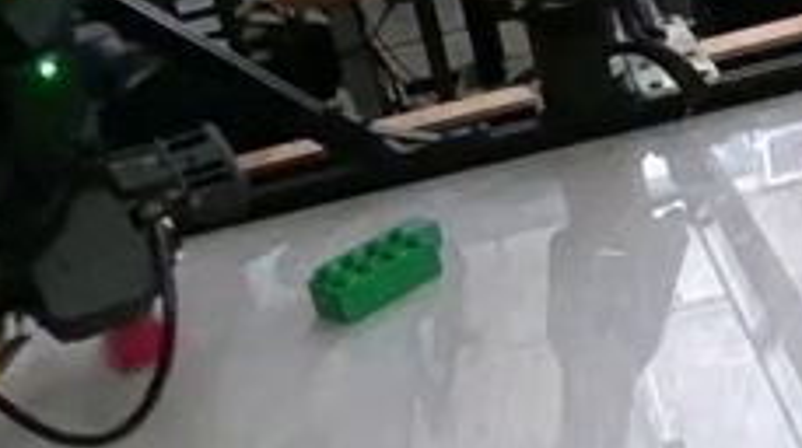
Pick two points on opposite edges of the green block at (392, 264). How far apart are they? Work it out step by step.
Actual span ≈ 7.7 cm
Edge pixels: (315, 306), (442, 238)
Apparent span = sqrt((442 - 315)^2 + (306 - 238)^2) = 144 px
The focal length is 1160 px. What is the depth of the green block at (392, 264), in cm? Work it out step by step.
Distance from the camera = focal length * actual span / apparent span = 1160 * 7.7 / 144 = 62.0 cm
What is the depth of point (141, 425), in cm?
56.2
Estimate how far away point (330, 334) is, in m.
0.597
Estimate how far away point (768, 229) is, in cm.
57.1
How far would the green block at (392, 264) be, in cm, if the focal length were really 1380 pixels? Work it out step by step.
Distance from the camera = focal length * actual span / apparent span = 1380 * 7.7 / 144 = 73.8 cm
